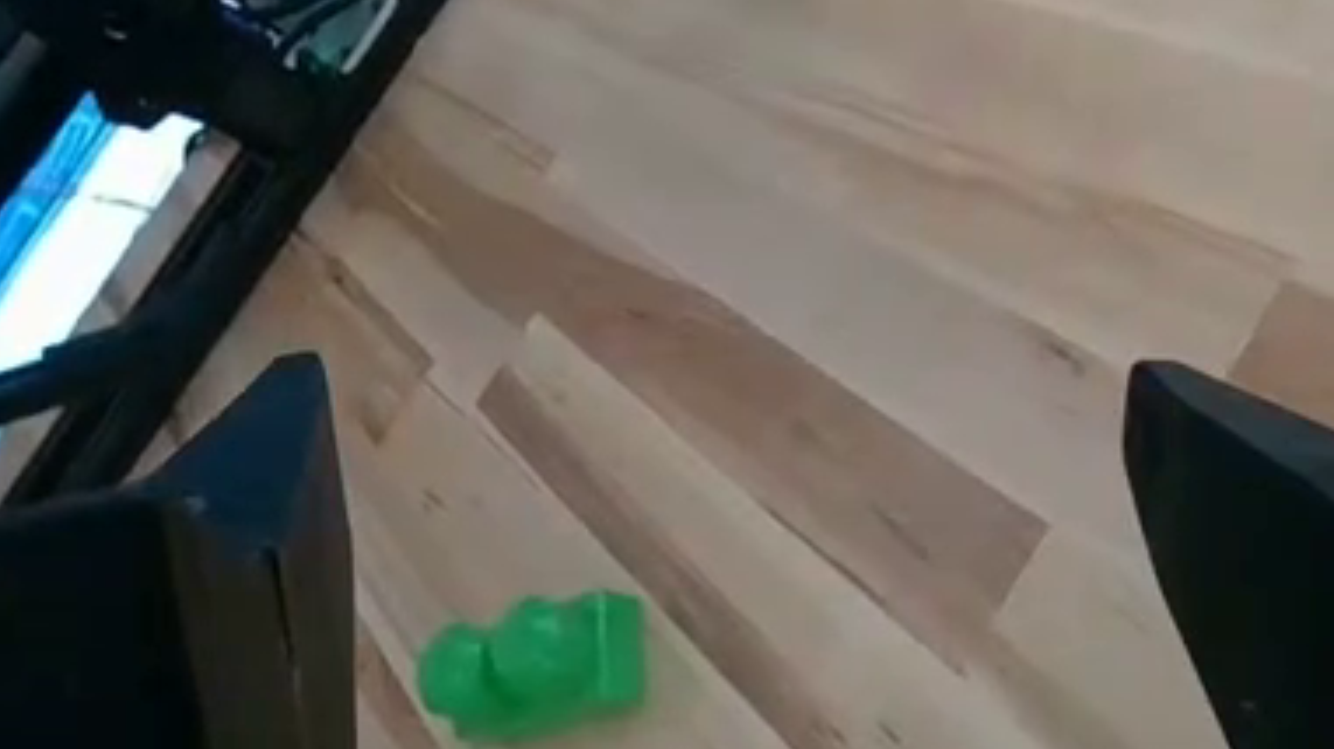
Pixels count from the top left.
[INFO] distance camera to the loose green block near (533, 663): 32.3 cm
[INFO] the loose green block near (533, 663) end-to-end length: 6.9 cm
